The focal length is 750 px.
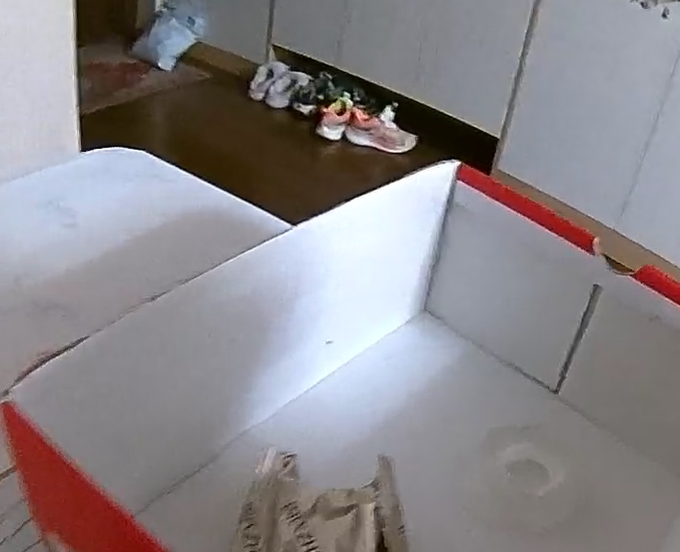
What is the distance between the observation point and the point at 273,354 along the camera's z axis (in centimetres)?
36.9

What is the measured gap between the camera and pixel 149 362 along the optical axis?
301 mm

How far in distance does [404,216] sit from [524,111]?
1.717 m

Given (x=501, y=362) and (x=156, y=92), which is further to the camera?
(x=156, y=92)

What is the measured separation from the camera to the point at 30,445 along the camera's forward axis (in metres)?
0.232

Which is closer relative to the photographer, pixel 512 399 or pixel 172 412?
pixel 172 412

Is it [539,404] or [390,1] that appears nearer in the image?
[539,404]

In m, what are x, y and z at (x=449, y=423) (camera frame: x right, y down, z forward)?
(0.059, 0.078, 0.393)

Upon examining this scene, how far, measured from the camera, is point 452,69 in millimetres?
2123

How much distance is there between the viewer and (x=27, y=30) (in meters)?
1.153

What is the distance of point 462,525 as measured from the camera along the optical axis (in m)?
0.339

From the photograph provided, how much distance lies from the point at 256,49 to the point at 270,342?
8.108 ft

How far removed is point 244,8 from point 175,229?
7.593 feet

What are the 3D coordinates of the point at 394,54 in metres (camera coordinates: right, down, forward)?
(0.154, -0.687, 2.245)

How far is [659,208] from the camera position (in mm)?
1823

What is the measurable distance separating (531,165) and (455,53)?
0.391m

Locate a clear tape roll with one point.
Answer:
(527, 474)

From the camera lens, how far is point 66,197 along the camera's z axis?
54.9 cm
